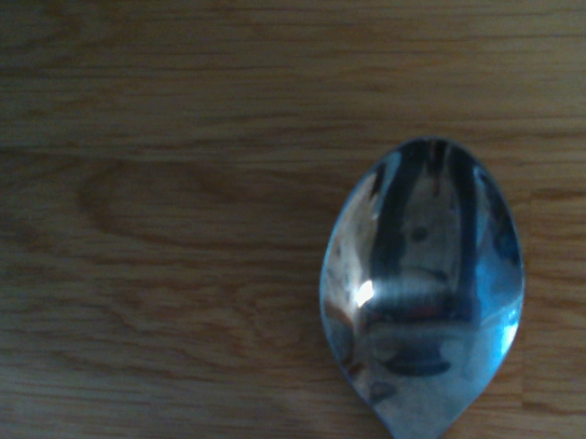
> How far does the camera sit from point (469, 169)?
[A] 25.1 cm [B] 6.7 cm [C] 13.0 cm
[C]
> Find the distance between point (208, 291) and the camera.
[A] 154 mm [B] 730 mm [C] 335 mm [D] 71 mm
[A]
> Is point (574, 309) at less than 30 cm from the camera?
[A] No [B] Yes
[B]
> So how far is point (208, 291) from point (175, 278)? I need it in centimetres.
0.9 cm
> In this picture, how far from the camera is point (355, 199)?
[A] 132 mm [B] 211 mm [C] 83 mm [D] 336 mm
[A]
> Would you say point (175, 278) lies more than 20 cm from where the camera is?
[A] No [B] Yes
[A]
